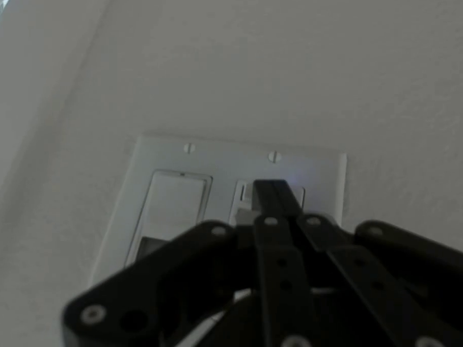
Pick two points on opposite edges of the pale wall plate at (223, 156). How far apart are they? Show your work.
Physical size ≈ 12.2 cm
Opposite edges: (113, 211), (342, 152)
Size in the image = √((342 - 113)² + (211 - 152)²) = 236 px
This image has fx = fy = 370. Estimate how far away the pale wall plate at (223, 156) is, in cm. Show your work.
Depth = focal length × physical size / size in the image = 370 × 12.2 / 236 = 19.1 cm
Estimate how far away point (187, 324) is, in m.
0.108
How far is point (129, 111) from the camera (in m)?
0.232
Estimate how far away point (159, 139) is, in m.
0.214
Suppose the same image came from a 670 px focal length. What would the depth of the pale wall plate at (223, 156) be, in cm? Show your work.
Depth = focal length × physical size / size in the image = 670 × 12.2 / 236 = 34.6 cm
